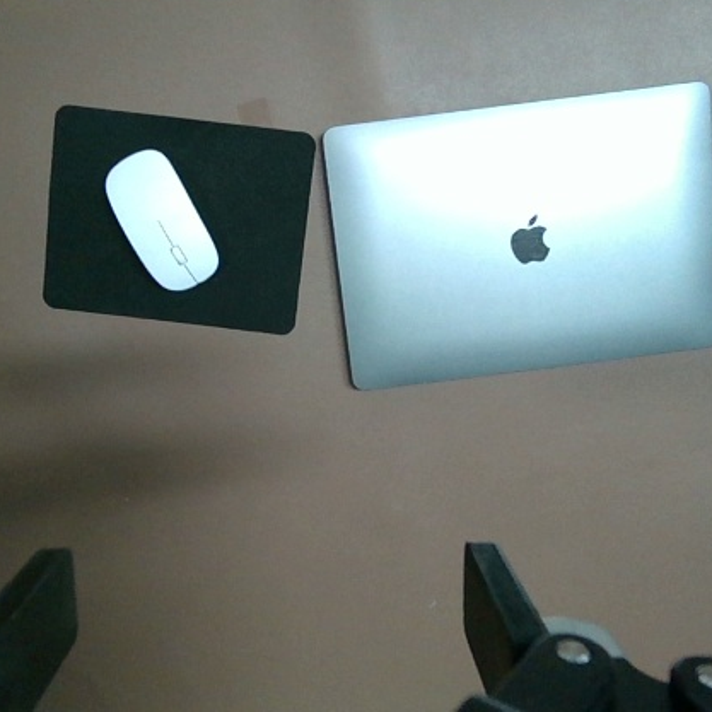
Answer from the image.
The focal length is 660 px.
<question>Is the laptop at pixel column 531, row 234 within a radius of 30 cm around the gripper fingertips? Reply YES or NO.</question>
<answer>NO</answer>
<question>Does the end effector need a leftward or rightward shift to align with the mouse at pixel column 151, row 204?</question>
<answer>left</answer>
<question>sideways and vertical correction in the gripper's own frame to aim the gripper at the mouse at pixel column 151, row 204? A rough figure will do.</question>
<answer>0.11 m left and 0.11 m up</answer>
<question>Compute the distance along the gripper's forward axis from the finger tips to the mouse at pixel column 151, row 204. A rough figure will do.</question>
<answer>0.35 m</answer>
